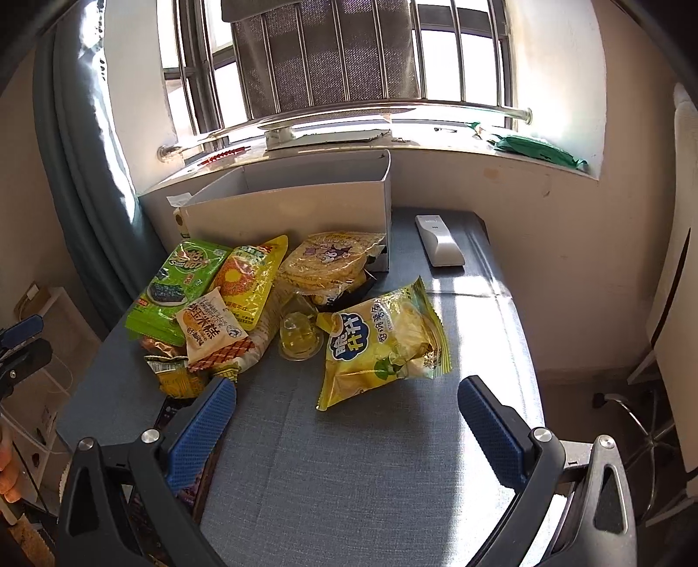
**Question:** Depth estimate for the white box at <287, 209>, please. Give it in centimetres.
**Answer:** 29.9

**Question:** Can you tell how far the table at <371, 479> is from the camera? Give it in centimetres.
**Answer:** 16.2

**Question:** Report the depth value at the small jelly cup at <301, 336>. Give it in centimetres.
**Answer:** 25.6

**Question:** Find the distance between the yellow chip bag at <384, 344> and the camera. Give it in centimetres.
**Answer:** 19.7

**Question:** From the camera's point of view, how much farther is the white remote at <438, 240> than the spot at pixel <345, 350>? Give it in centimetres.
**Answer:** 12.1

